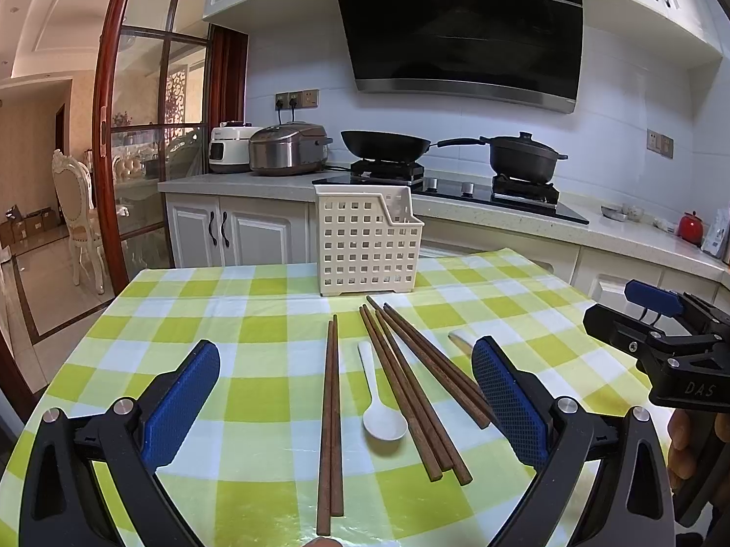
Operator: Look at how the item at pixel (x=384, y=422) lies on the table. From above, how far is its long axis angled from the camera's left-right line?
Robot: 74°
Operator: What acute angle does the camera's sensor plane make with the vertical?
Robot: 24°
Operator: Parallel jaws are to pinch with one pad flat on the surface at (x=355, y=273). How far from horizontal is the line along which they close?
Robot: 1°
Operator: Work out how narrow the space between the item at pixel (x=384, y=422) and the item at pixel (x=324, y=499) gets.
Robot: 2.6 centimeters
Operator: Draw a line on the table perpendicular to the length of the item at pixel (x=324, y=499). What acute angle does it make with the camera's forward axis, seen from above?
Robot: 86°
